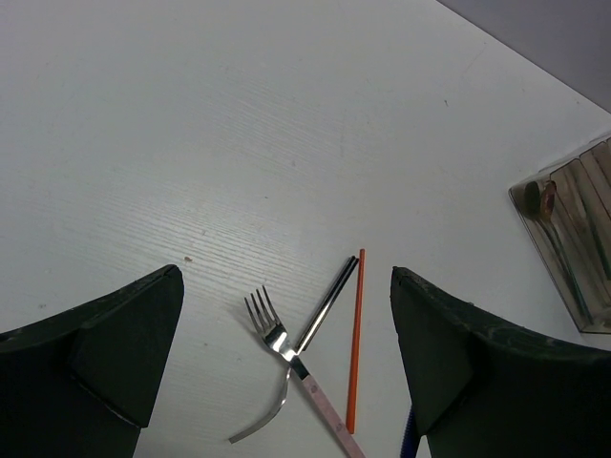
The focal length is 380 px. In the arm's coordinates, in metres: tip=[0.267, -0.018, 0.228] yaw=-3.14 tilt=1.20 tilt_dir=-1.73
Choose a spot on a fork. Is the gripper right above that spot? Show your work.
Fork: pixel (268, 324)
Spot straight below the gripper: (200, 311)
Error right in the image ~ 0.062 m
Error up in the image ~ -0.011 m
Image right, in the arm's axes = (cos(yaw), sin(yaw)) = (cos(-3.14), sin(-3.14)) = (-1.000, -0.002)
Image up, in the arm's axes = (-sin(yaw), cos(yaw)) = (0.002, -1.000)
Move = error right * image right + error up * image up = 0.062 * (-1.000, -0.002) + (-0.011) * (0.002, -1.000) = (-0.062, 0.011) m
Goal = tip + move = (0.267, -0.018) + (-0.062, 0.011) = (0.205, -0.007) m
Length of the move = sqrt((-0.062)**2 + 0.011**2) = 0.063 m
Lined up (within 0.02 m)? 0.063 >= 0.02, so no
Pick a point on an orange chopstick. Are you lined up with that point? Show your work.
Orange chopstick: pixel (350, 417)
Spot straight below the gripper: (200, 311)
Error right in the image ~ 0.152 m
Error up in the image ~ -0.098 m
Image right, in the arm's axes = (cos(yaw), sin(yaw)) = (cos(-3.14), sin(-3.14)) = (-1.000, -0.002)
Image up, in the arm's axes = (-sin(yaw), cos(yaw)) = (0.002, -1.000)
Move = error right * image right + error up * image up = 0.152 * (-1.000, -0.002) + (-0.098) * (0.002, -1.000) = (-0.152, 0.098) m
Goal = tip + move = (0.267, -0.018) + (-0.152, 0.098) = (0.115, 0.080) m
Length of the move = sqrt((-0.152)**2 + 0.098**2) = 0.181 m
Lined up (within 0.02 m)? 0.181 >= 0.02, so no
